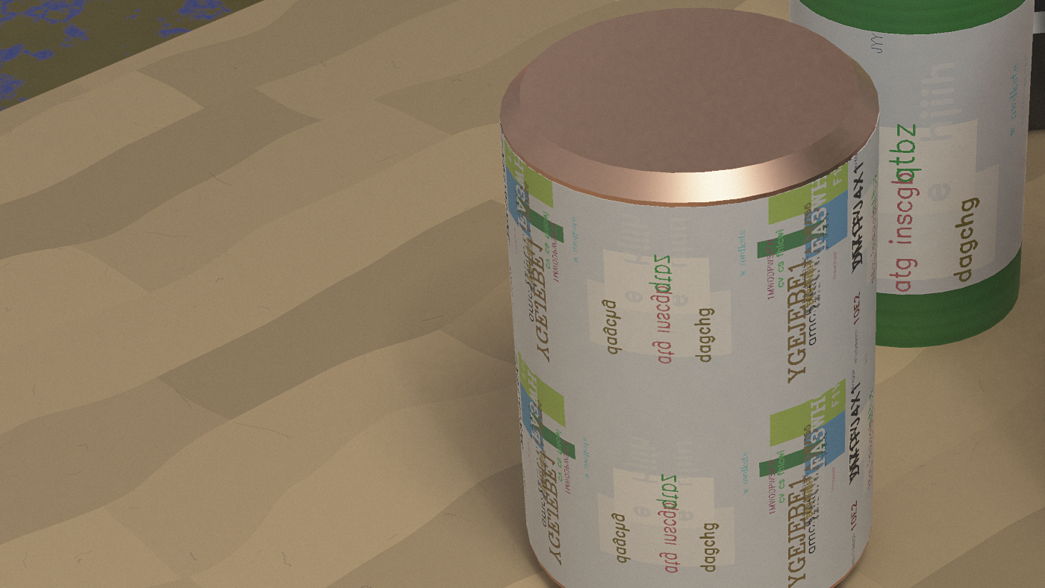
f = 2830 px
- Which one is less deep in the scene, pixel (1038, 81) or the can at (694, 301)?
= can at (694, 301)
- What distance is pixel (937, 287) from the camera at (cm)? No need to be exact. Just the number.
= 66
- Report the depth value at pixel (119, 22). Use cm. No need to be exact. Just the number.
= 232
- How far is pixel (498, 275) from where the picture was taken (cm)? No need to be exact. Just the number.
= 70
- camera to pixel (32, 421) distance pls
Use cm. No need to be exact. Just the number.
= 66
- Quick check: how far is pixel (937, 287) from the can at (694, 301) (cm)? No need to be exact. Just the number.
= 14
